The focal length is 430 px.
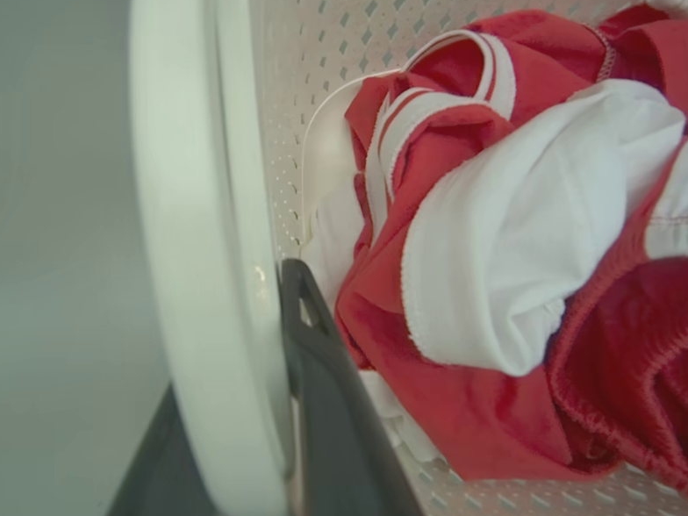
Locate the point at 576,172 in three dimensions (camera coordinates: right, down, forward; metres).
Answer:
(0.069, -0.026, 0.143)

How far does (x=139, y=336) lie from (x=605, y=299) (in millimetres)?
189

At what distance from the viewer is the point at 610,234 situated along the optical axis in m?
0.144

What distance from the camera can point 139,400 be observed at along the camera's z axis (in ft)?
0.628

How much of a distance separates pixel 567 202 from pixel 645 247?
25 millimetres

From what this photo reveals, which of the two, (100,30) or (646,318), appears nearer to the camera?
(646,318)

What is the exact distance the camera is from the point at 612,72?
20.5cm

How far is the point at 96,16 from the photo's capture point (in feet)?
0.694

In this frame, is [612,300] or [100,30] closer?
[612,300]

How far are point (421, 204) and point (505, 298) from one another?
0.040 meters

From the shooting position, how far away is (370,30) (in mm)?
171

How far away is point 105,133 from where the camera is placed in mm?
205

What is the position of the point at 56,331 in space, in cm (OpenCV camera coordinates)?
(-14.0, 3.6, 18.7)

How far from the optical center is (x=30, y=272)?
0.187 m

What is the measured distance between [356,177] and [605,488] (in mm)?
144

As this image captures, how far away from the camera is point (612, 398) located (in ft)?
0.511

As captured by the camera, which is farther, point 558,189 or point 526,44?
point 526,44

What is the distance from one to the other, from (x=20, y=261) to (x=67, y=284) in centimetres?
2.7

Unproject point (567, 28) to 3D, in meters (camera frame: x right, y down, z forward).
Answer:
(0.096, -0.100, 0.202)

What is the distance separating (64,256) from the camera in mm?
192

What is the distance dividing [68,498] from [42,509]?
1.4 centimetres
